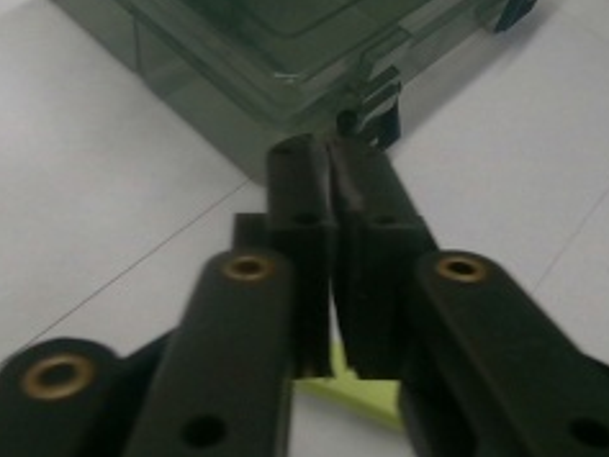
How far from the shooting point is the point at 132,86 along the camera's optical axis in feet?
0.650

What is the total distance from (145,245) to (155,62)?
62 mm

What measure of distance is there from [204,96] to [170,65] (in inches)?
0.60

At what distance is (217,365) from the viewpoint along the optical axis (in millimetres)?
61

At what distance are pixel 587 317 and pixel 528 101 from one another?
9.8cm

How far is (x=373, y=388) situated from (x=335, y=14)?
0.106 meters

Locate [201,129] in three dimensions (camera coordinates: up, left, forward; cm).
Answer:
(3.4, 3.5, 18.9)

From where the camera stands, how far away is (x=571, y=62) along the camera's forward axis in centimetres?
25.9

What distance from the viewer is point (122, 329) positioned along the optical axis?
0.497 feet

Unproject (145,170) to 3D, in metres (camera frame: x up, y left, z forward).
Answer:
(0.019, 0.052, 0.181)

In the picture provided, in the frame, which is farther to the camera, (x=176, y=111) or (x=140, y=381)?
(x=176, y=111)

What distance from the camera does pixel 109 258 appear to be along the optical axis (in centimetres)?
16.2

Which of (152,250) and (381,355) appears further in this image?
(152,250)

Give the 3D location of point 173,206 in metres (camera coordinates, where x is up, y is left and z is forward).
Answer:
(0.007, 0.042, 0.176)

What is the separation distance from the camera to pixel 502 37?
25.8 centimetres

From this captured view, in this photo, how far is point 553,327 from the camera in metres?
0.068

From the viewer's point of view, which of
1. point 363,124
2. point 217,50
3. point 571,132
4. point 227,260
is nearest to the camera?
point 227,260

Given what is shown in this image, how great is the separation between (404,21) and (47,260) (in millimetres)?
127

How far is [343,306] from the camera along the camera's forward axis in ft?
0.297

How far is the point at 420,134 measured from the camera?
0.214m

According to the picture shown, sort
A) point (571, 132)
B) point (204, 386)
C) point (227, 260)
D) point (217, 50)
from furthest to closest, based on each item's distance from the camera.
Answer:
point (571, 132) > point (217, 50) > point (227, 260) > point (204, 386)

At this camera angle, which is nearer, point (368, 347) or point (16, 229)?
point (368, 347)

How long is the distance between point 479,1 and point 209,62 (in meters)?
0.115
